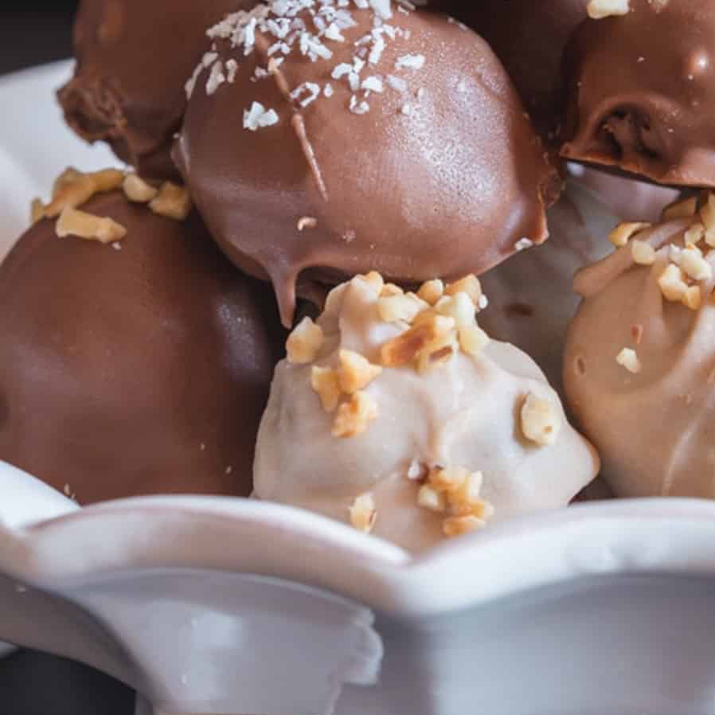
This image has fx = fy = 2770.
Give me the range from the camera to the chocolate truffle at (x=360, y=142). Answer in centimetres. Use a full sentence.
Along the camera's viewing axis, the chocolate truffle at (x=360, y=142) is 27.0 centimetres out.
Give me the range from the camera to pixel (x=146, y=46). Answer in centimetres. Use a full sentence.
Along the camera's viewing axis, pixel (x=146, y=46) is 30.2 centimetres out.
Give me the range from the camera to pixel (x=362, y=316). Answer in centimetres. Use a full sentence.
Along the camera's viewing axis, pixel (x=362, y=316) is 26.5 centimetres out.
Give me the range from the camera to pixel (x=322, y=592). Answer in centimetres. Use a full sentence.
Along the camera's viewing axis, pixel (x=322, y=592) is 24.2 centimetres out.
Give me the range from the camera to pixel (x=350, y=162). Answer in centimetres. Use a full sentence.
Along the camera's viewing axis, pixel (x=350, y=162) is 27.0 centimetres out.
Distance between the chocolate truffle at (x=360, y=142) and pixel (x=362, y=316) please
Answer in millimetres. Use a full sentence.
The direct distance between the chocolate truffle at (x=360, y=142) and pixel (x=362, y=316) works out to 18 millimetres.
